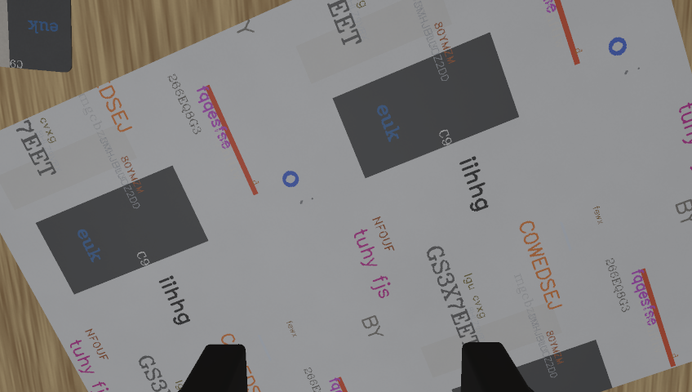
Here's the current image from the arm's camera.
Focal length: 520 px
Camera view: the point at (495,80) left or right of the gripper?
It's right for the point at (495,80).

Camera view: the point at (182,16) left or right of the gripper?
It's left for the point at (182,16).

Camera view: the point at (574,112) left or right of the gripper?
It's right for the point at (574,112).

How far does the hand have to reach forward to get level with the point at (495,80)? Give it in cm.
About 9.7 cm along the axis.

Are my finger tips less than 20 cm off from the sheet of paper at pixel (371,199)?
Yes.

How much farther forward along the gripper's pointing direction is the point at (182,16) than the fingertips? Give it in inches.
The point at (182,16) is 3.9 in ahead.

